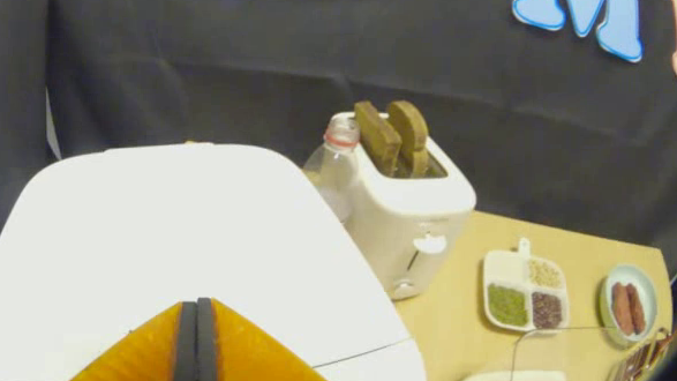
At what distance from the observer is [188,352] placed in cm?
10.6

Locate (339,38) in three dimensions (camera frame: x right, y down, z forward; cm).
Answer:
(1.9, -30.0, 61.2)

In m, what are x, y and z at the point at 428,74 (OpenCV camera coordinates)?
(0.181, -0.228, 0.645)

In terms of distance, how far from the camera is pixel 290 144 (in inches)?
28.91

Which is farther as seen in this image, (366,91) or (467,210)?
(366,91)

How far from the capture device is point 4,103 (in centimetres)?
50.0

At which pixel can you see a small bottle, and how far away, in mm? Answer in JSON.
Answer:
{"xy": [337, 157], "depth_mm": 388}

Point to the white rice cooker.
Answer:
[170,244]

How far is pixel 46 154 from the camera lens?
25.98 inches

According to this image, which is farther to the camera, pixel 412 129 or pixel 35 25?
pixel 35 25

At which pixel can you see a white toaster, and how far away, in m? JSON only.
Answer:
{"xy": [406, 221], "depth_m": 0.389}

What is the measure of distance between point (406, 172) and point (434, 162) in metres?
0.045

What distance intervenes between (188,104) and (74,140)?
364mm

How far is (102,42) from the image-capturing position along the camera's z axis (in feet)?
1.948

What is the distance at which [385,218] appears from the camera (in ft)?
1.284

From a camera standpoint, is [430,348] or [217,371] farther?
[430,348]

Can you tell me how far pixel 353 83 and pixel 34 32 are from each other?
68.9cm

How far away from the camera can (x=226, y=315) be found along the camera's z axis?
0.140m

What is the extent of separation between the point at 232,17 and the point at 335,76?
8.94 inches

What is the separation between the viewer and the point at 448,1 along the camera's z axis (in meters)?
0.565
